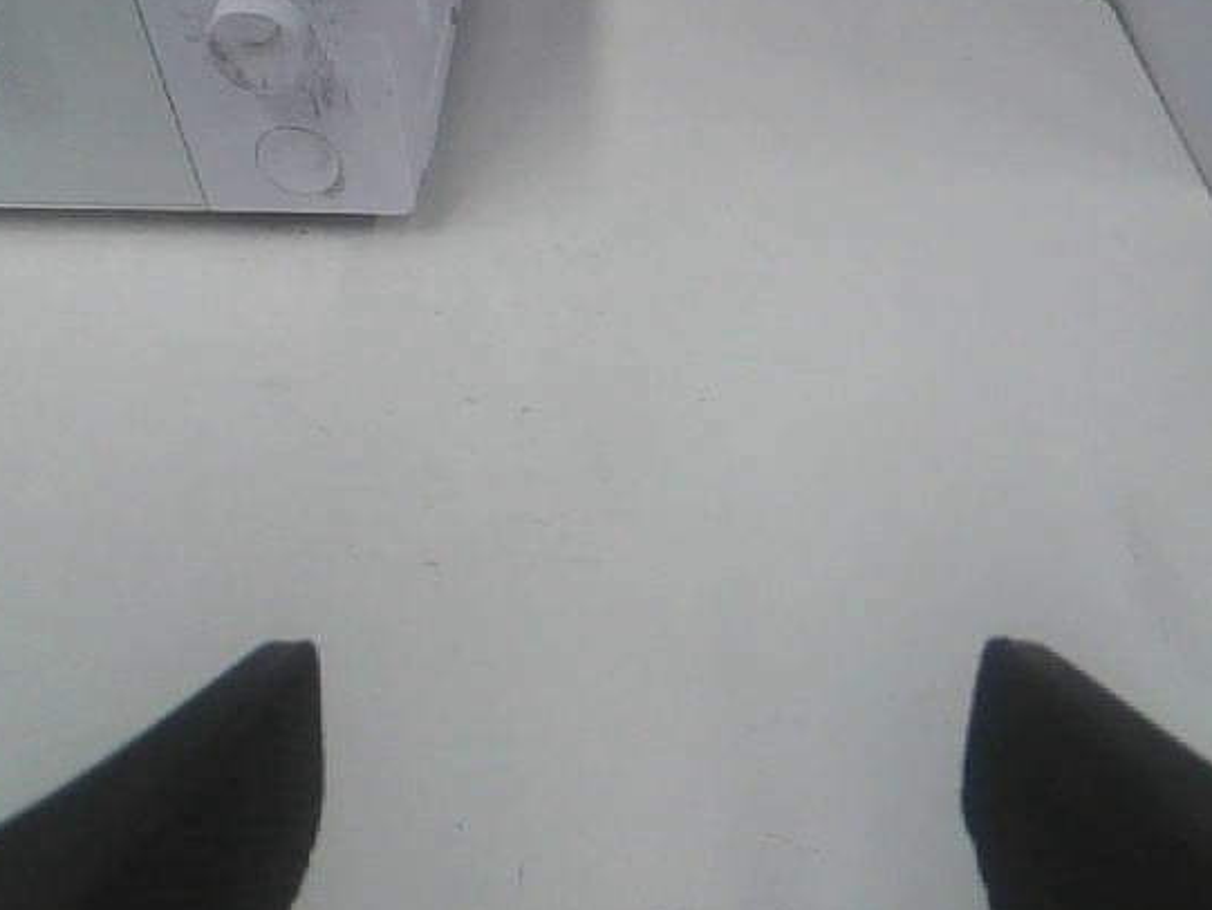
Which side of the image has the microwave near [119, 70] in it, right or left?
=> left
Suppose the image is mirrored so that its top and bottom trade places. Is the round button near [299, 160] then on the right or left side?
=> left
